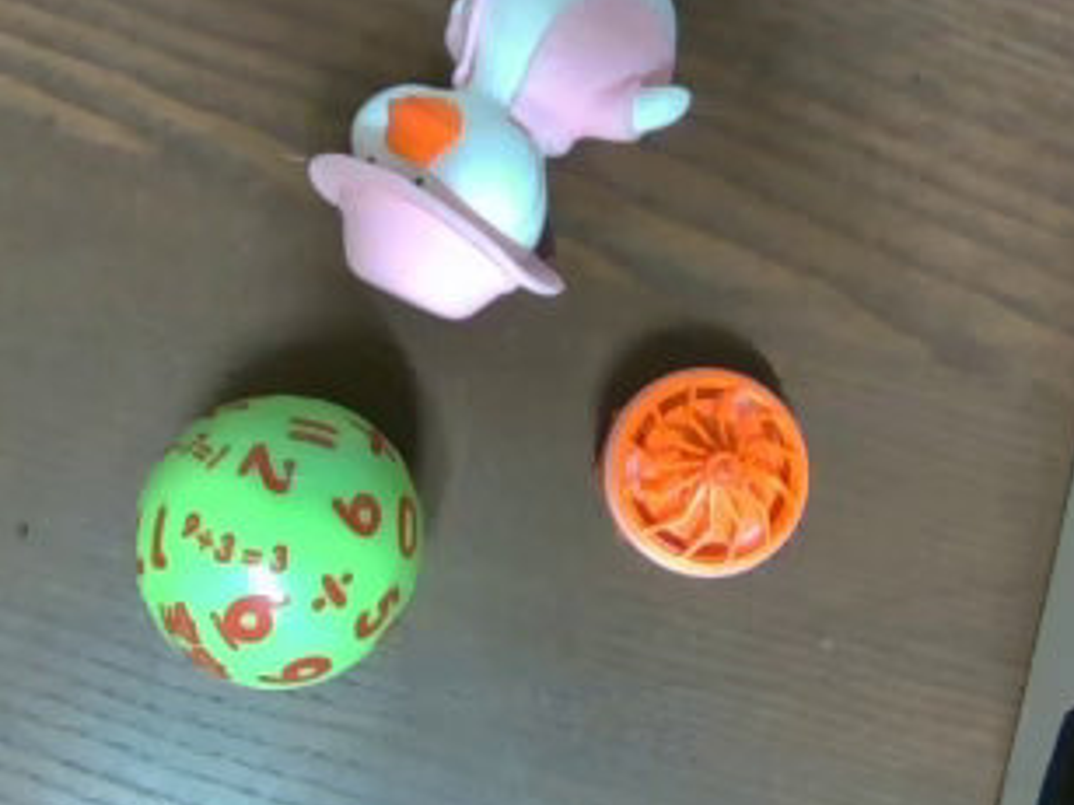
> In standard image coordinates, is the x value of the green numbered ball greater than half the image width?
A. no B. yes
A
> In a left-right flipped copy of this picture, which side would the pink duck toy be on relative to the green numbered ball, left or right?
A. right B. left
B
> Which has less clearance from the photo's bottom edge, the pink duck toy or the green numbered ball?
A. the green numbered ball B. the pink duck toy
A
